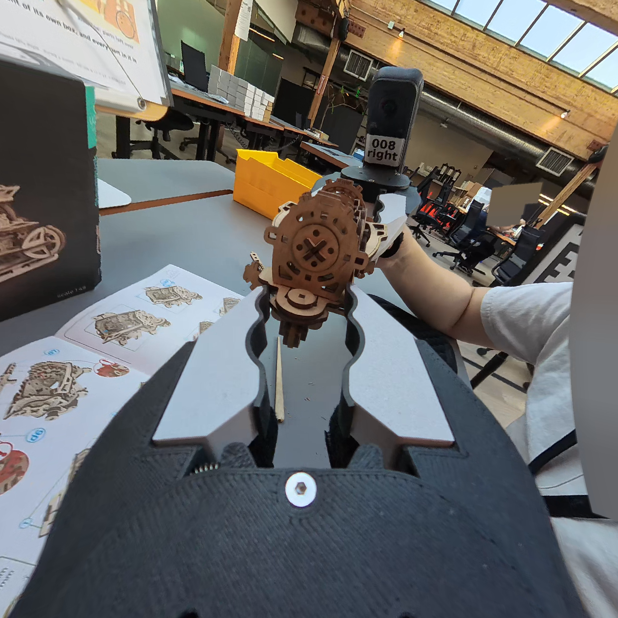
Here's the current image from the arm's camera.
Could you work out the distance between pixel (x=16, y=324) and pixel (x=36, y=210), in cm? Somewhere around 9.3 cm.
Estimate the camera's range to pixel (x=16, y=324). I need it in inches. About 7.9 in from the camera.
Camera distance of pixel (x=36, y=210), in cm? 17.8 cm from the camera.
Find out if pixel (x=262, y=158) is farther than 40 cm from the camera Yes.
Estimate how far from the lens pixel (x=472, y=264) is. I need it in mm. Close to 4161 mm.
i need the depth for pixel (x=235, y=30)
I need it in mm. It's about 3430 mm away.
